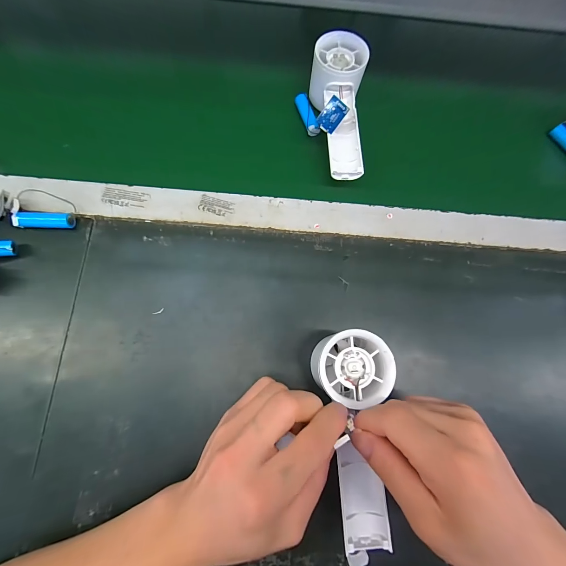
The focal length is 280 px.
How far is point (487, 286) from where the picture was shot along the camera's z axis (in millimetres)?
290

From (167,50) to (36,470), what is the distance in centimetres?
119.4

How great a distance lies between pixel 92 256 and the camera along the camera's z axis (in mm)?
277

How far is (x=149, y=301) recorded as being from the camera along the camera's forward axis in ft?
0.880

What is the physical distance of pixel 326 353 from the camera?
0.718ft

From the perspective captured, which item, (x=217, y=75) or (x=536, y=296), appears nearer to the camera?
(x=536, y=296)

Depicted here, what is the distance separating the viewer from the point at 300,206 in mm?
301

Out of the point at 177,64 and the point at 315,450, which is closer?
the point at 315,450

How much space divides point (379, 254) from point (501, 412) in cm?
18.6

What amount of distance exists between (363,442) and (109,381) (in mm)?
216

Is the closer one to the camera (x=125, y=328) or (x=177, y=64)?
(x=125, y=328)

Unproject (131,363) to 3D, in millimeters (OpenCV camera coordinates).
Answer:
(-136, 72, 255)

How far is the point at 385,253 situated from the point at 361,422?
0.167 meters

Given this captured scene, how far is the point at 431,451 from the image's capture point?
0.504 feet

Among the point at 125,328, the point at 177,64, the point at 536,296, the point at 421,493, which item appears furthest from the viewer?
the point at 177,64

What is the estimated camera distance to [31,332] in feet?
0.845

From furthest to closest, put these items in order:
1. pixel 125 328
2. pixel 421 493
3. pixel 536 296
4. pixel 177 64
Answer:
pixel 177 64
pixel 536 296
pixel 125 328
pixel 421 493

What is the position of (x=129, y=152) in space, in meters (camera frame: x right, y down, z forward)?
(-0.522, -0.445, 0.969)

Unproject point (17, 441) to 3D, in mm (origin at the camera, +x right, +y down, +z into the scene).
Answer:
(-219, 131, 234)

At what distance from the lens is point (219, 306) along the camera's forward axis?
275 mm

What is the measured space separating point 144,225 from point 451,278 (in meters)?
0.317

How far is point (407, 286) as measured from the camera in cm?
28.7

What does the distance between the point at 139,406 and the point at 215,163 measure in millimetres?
1111
